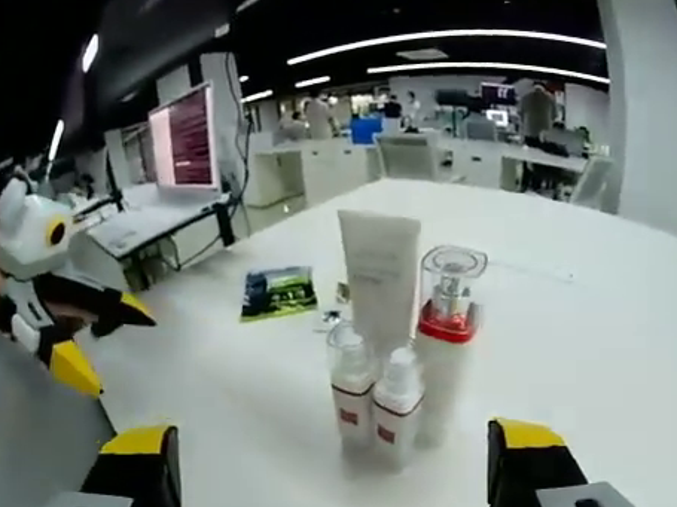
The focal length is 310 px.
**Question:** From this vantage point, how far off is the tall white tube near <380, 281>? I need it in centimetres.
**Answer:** approximately 21.3 cm

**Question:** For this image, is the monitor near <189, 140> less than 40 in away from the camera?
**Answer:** yes

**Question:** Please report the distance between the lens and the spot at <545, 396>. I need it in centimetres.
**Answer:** approximately 25.0 cm

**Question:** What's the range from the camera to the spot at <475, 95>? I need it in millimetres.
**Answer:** approximately 4519 mm

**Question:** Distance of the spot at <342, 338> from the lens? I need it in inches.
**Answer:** approximately 7.8 in

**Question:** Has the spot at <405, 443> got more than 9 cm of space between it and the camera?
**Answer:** yes

